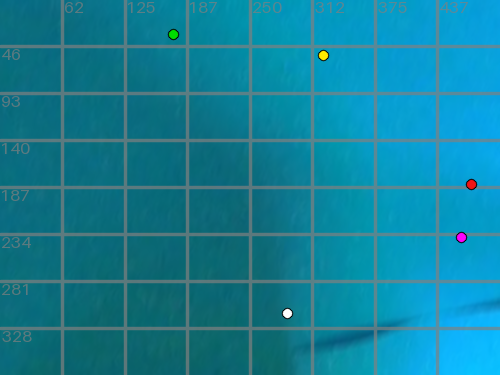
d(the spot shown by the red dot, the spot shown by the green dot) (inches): 2
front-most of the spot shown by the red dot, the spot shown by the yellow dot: spot shown by the yellow dot
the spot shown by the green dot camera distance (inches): 3
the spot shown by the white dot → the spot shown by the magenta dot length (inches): 1
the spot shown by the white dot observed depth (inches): 3
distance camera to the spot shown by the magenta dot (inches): 4
